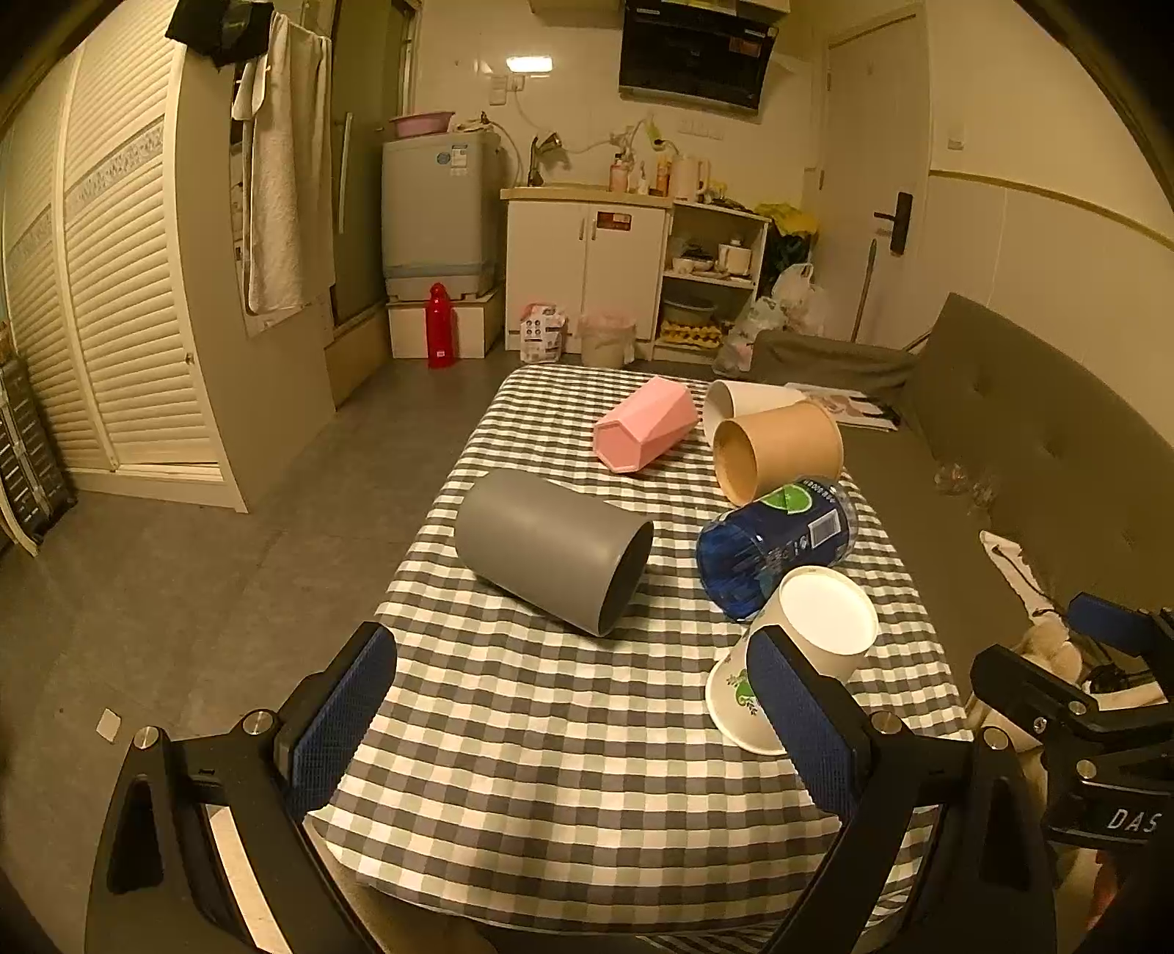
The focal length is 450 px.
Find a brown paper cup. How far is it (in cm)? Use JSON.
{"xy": [764, 452], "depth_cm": 31.6}
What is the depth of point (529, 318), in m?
1.867
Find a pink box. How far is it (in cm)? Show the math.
Location: (658, 415)
Opposite edges: (625, 399), (665, 451)
Apparent size = √((665 − 625)² + (451 − 399)²) = 66 px
Physical size ≈ 5.6 cm
Distance = focal length × physical size / apparent size = 450 × 5.6 / 66 = 38.2 cm
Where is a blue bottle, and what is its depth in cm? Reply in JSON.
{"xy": [805, 525], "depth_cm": 24.5}
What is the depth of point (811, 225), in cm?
168.3
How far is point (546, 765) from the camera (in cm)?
18.7
